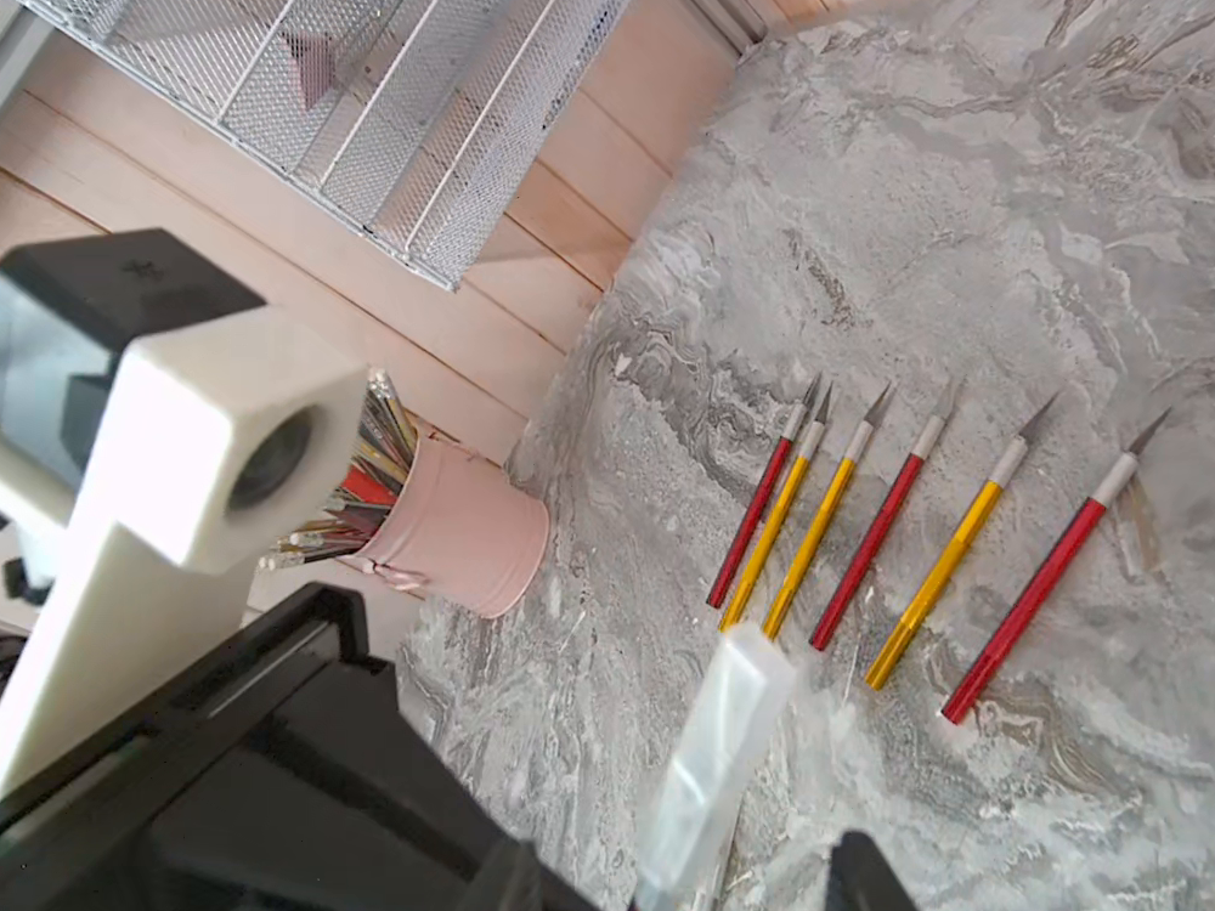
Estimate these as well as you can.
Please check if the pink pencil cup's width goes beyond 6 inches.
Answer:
nope
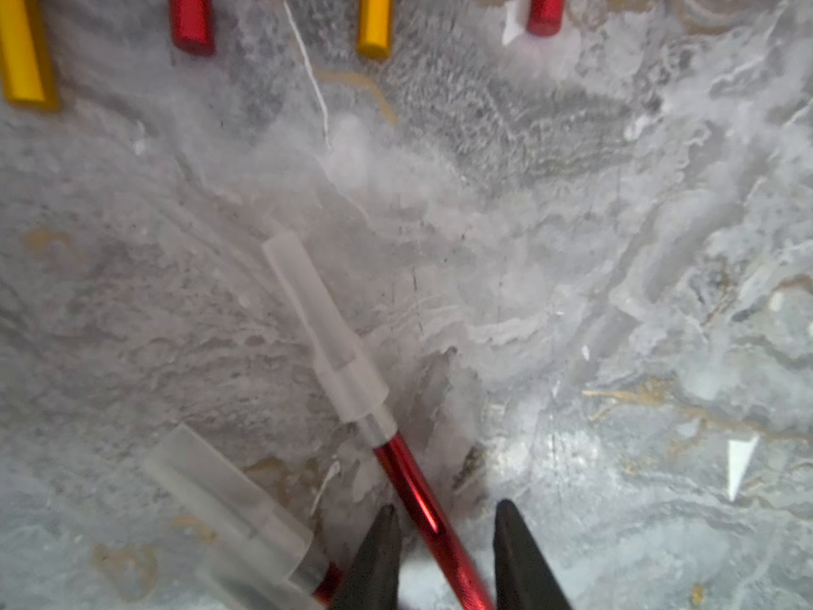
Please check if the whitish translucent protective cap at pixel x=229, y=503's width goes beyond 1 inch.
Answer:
nope
